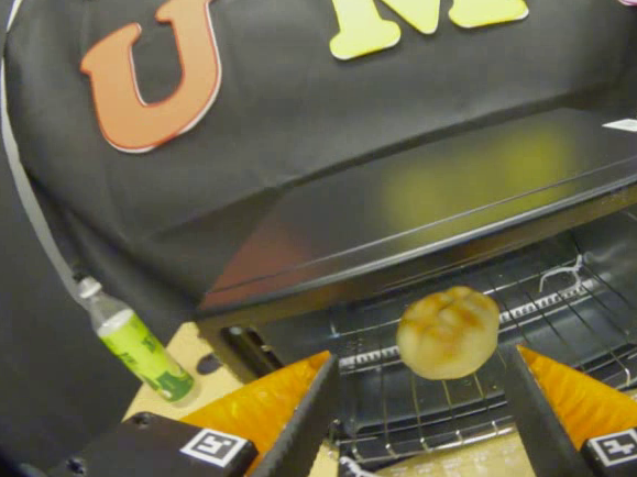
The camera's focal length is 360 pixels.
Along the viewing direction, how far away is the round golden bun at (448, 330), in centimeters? Roughly 19.8 cm.
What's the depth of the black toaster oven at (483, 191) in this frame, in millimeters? Roughly 162 mm.
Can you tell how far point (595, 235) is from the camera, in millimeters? Roughly 213 mm.
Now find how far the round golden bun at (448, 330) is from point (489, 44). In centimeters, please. Roughly 48.2 cm.
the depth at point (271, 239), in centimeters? Roughly 22.9 cm.
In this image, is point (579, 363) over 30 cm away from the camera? No.
